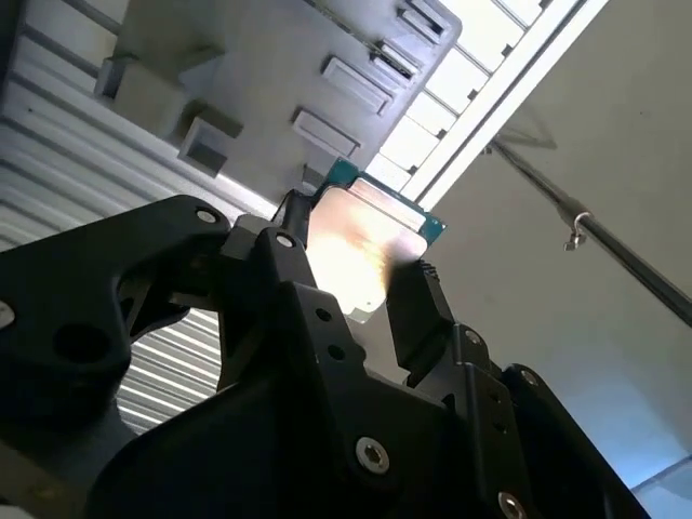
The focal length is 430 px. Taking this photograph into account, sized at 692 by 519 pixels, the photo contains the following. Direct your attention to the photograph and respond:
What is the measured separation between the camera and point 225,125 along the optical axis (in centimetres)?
33.7

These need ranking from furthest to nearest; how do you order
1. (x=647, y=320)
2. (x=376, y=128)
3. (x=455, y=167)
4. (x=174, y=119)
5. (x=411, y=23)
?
1. (x=647, y=320)
2. (x=455, y=167)
3. (x=376, y=128)
4. (x=411, y=23)
5. (x=174, y=119)

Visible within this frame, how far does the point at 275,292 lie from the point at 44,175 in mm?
396

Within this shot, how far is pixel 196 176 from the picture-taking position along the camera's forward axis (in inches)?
15.28

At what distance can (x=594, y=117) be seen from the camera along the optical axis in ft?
3.851

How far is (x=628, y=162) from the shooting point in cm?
125.1

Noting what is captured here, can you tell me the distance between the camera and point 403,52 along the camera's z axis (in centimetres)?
33.0

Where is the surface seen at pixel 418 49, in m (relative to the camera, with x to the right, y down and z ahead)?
(0.057, -0.162, 0.329)

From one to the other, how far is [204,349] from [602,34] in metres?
1.194

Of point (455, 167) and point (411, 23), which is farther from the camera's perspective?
point (455, 167)

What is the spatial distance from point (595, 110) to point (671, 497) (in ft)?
7.635

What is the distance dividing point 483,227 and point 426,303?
1294mm

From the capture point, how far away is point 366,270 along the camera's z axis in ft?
0.501

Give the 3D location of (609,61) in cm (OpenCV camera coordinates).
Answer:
(68.5, -51.3, 109.7)

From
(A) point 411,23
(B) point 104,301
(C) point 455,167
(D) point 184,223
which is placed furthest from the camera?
(C) point 455,167

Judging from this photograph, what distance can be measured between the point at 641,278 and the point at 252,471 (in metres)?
0.467

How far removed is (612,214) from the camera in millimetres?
1344

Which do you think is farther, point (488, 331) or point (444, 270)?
point (488, 331)

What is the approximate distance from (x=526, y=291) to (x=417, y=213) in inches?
58.93

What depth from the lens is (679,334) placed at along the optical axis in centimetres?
164.2

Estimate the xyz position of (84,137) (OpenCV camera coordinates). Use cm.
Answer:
(-22.5, -10.5, 36.6)

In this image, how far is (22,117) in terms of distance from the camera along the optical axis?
0.355m

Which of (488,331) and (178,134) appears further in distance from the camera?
(488,331)
